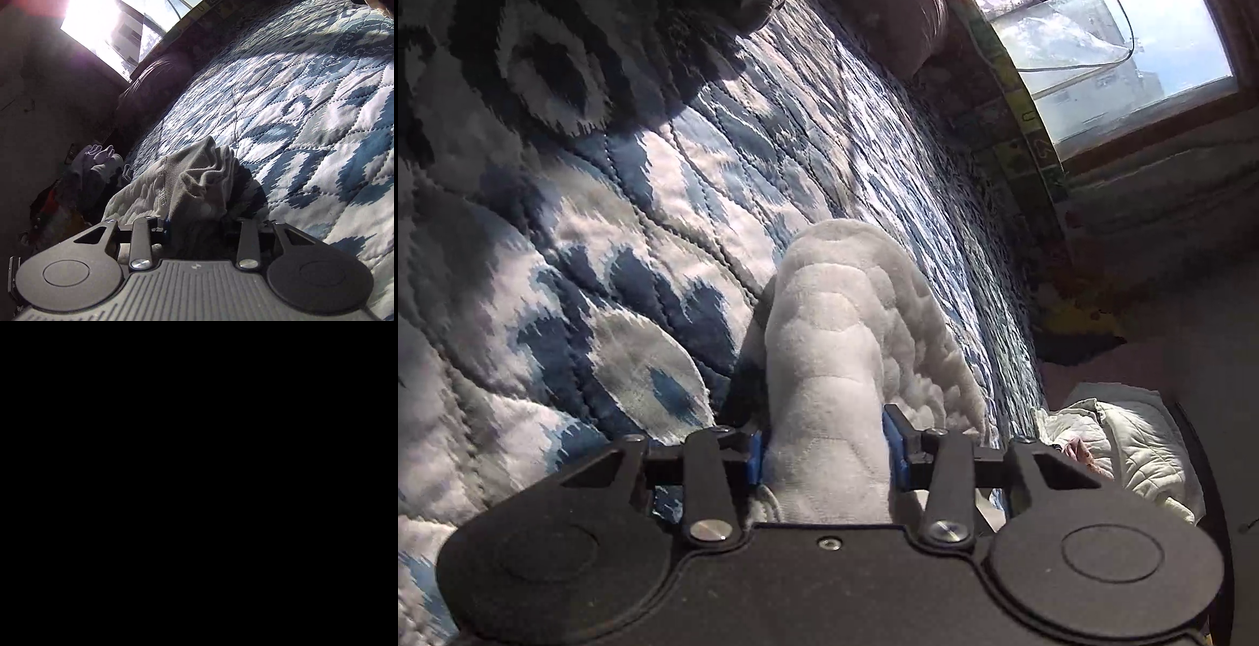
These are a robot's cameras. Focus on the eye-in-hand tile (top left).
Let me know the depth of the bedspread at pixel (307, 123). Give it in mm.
Looks like 140 mm.
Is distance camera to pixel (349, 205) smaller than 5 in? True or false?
True
